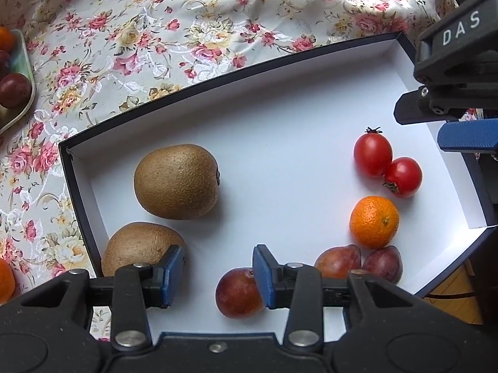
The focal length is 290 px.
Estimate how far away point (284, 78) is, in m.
0.229
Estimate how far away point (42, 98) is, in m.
0.239
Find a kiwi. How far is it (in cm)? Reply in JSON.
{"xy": [137, 246], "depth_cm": 16.6}
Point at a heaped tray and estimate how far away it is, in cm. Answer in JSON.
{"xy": [24, 66], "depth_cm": 24.5}
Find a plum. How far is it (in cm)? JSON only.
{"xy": [238, 293], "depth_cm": 17.7}
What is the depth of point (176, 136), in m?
0.227
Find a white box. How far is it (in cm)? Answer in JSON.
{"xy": [295, 100], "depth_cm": 23.5}
